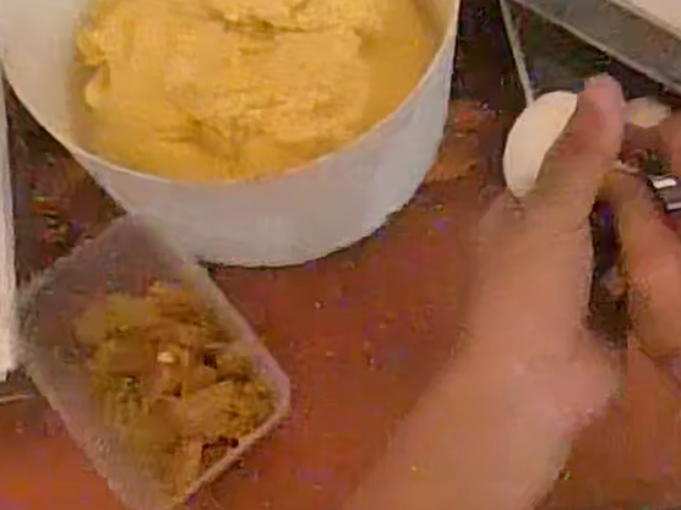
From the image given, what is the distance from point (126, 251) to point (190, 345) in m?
0.07

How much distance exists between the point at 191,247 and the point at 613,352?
0.34 metres

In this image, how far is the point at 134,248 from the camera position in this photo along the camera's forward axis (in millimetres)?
608

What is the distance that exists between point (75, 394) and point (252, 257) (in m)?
0.14

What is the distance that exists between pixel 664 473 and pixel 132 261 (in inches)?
15.04

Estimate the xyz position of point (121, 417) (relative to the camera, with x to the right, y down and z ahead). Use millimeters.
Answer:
(-135, 101, 586)

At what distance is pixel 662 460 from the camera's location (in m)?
0.33

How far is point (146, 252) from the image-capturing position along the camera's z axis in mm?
608

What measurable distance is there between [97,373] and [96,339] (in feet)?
0.07

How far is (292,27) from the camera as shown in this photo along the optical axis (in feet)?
1.99

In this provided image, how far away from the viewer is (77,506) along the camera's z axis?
570 millimetres

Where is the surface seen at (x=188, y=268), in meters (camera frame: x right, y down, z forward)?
(-0.098, 0.009, 0.606)

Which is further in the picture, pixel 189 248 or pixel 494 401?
pixel 189 248

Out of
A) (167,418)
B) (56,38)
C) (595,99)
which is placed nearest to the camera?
(595,99)

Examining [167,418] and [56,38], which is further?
[56,38]

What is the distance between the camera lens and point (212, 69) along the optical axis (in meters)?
0.62

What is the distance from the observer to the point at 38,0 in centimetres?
64.6

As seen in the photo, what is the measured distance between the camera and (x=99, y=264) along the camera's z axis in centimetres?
60.6

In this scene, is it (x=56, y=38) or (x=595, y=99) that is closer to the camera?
(x=595, y=99)

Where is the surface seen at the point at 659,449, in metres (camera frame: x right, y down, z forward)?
(0.114, 0.070, 0.327)

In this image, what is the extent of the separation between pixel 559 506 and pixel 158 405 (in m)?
0.32

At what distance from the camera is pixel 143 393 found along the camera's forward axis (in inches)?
23.32

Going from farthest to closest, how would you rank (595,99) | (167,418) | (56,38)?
(56,38) → (167,418) → (595,99)
